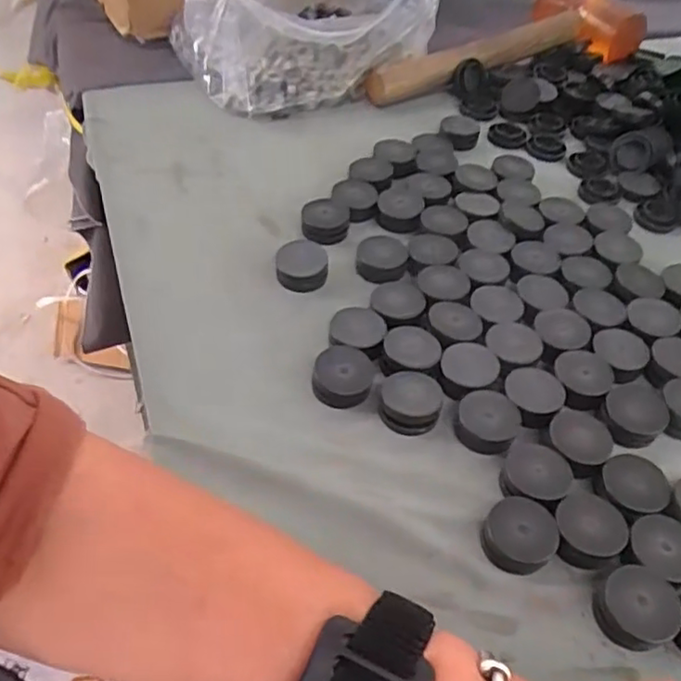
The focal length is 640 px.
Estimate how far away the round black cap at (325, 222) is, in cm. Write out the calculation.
Edge pixels: (300, 222), (350, 222)
Actual span ≈ 3.5 cm
Span in pixels = 350 − 300 = 50 px
Depth = focal length × actual span / span in pixels = 640 × 3.5 / 50 = 44.8 cm
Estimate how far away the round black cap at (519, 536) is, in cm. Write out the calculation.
Edge pixels: (480, 536), (559, 536)
Actual span ≈ 3.8 cm
Span in pixels = 559 − 480 = 79 px
Depth = focal length × actual span / span in pixels = 640 × 3.8 / 79 = 30.8 cm
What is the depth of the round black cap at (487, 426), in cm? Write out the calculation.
Edge pixels: (453, 422), (521, 422)
Actual span ≈ 3.7 cm
Span in pixels = 521 − 453 = 68 px
Depth = focal length × actual span / span in pixels = 640 × 3.7 / 68 = 34.8 cm
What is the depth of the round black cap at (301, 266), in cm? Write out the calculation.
Edge pixels: (302, 238), (302, 293)
Actual span ≈ 3.6 cm
Span in pixels = 293 − 238 = 55 px
Depth = focal length × actual span / span in pixels = 640 × 3.6 / 55 = 41.9 cm
